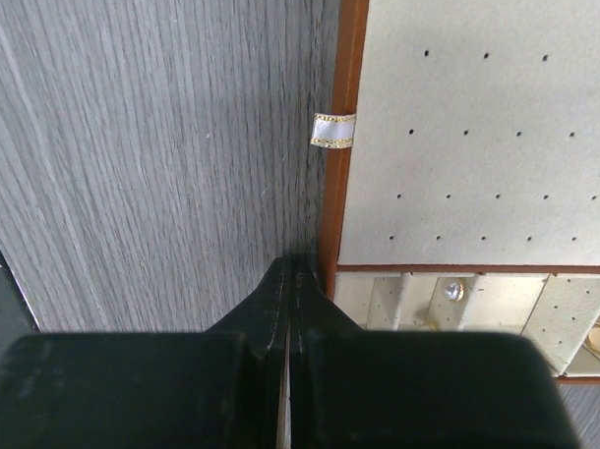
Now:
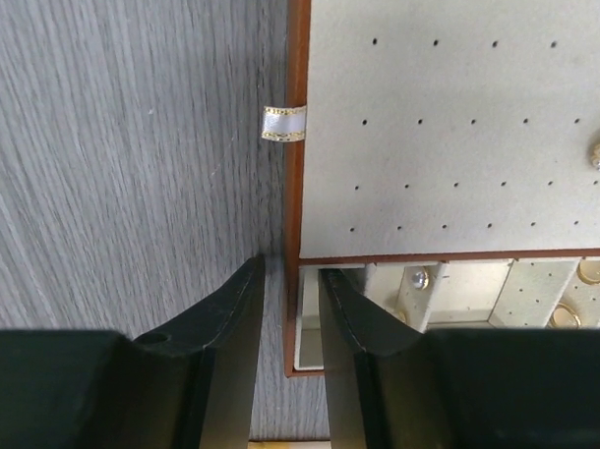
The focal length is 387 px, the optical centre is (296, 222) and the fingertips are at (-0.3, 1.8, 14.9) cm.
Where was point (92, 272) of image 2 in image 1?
[147, 286]
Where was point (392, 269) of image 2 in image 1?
[427, 280]
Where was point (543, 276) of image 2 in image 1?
[580, 293]
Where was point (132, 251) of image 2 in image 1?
[184, 266]
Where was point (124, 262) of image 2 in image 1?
[176, 277]
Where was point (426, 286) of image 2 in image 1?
[461, 298]
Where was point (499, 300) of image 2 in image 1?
[532, 316]
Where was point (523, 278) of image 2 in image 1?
[559, 294]
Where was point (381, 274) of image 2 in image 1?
[415, 284]
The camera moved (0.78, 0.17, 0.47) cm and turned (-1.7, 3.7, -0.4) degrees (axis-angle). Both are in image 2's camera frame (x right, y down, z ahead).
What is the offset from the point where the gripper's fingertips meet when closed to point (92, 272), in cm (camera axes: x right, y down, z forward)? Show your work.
Match in image 1: (147, 286)
Lens distortion: small
With the camera's turn undone = (147, 286) rotated by (1.7, -3.7, 0.4) degrees = (118, 275)
Shift in x = 118 − 92 = 26 px
Pixels from centre = 118 − 296 = -178 px
Depth = (focal length × move right − pixels from centre × move ahead) / shift = (387 × 0.78 − (-178) × 0.47) / 26 = (301.86 − (-83.66)) / 26 = 385.52 / 26 = 14.8 cm
Right of the camera = (x − centre x) × depth / focal length = (92 − 296) × 14.8 / 387 = -7.8 cm
Down from the camera = (y − centre y) × depth / focal length = (272 − 222) × 14.8 / 387 = 1.9 cm
From the fingertips = (right, down, depth) − fingertips = (-7.8, 1.9, 14.8) − (-0.3, 1.8, 14.9) = (-7.5, 0.1, -0.1) cm
Is that point where the fingertips would close? no
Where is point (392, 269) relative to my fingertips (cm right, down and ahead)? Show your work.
Match in image 1: (427, 280)
Lens distortion: small
With the camera's turn undone = (427, 280) rotated by (1.7, -3.7, 0.4) degrees = (399, 268)
Shift in x = 399 − 392 = 7 px, too small to triangulate
Estimated depth ≈ 14.9 cm
Right of the camera = (x − centre x) × depth / focal length = (392 − 296) × 14.9 / 387 = 3.7 cm
Down from the camera = (y − centre y) × depth / focal length = (269 − 222) × 14.9 / 387 = 1.8 cm
From the fingertips = (right, down, depth) − fingertips = (3.7, 1.8, 14.9) − (-0.3, 1.8, 14.9) = (4.0, 0.0, 0.0) cm
Is that point where the fingertips would close? maybe
